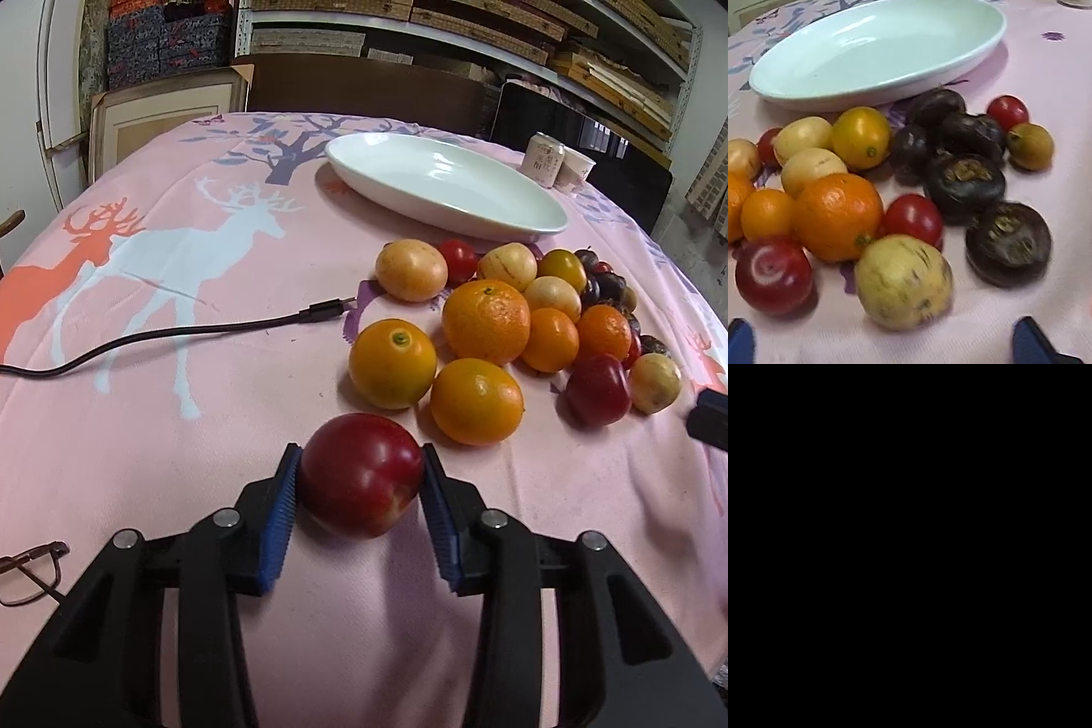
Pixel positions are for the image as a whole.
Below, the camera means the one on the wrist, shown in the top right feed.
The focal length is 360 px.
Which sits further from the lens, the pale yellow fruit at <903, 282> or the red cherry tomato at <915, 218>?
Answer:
My answer is the red cherry tomato.
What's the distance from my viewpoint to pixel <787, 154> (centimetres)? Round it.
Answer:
Around 22 centimetres.
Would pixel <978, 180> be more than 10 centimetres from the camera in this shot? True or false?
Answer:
True
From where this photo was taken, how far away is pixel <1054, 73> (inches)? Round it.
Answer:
Estimated at 11 inches.
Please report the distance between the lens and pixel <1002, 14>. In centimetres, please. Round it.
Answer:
Maybe 31 centimetres.
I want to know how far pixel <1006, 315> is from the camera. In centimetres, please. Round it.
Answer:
About 15 centimetres.
